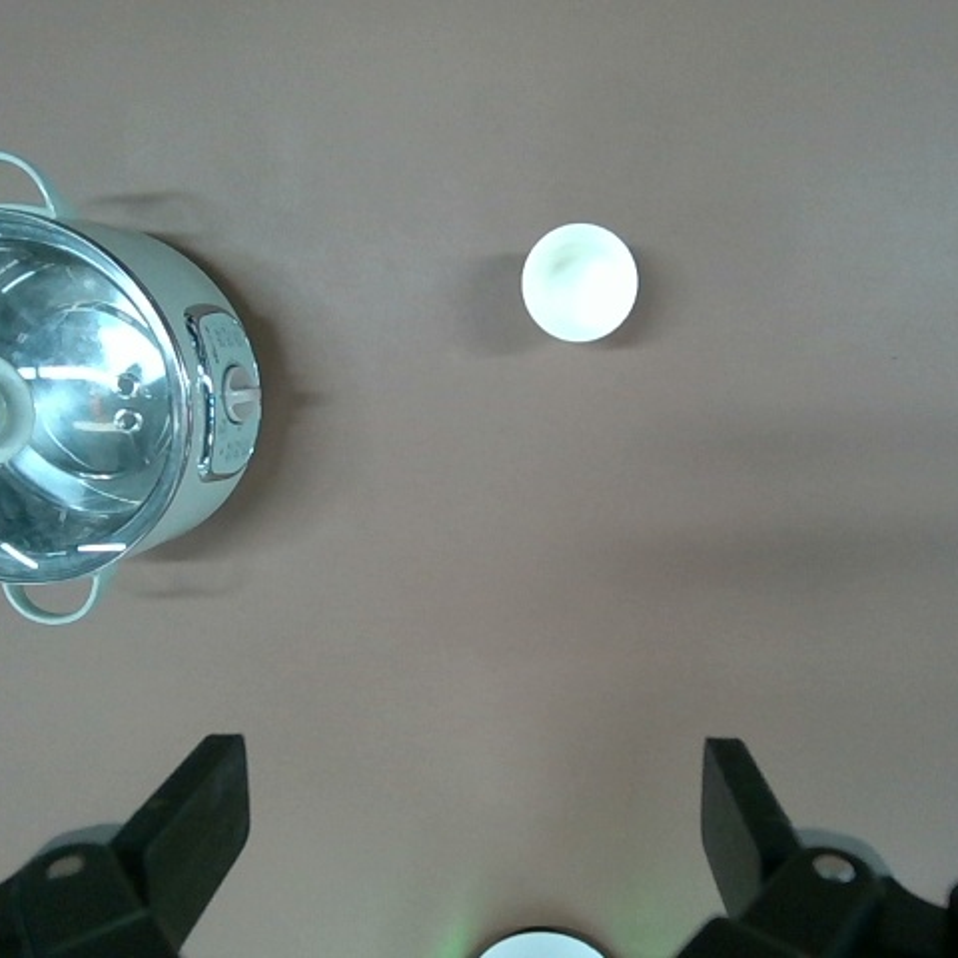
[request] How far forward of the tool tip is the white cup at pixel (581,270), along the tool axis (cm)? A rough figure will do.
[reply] 38 centimeters
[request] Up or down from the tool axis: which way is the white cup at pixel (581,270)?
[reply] up
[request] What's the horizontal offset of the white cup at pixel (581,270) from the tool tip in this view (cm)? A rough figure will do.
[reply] right by 5 centimeters
